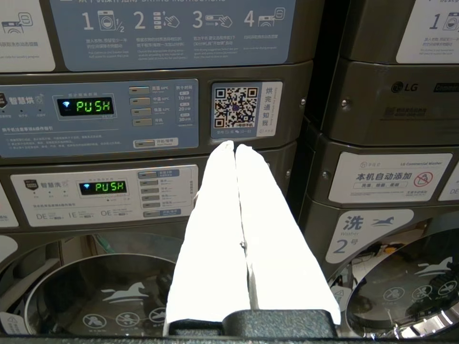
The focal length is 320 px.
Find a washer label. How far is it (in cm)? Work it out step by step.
Position in the image: (385, 178)
Endpoints: (334, 177), (440, 178)
Span in pixels = sqrt((440 - 334)**2 + (178 - 177)**2) = 106 px
Actual span ~ 19.3 cm
Depth = focal length * actual span / span in pixels = 320 * 19.3 / 106 = 58.3 cm
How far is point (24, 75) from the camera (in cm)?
38.2
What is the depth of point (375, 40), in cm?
42.3
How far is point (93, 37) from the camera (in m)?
0.366
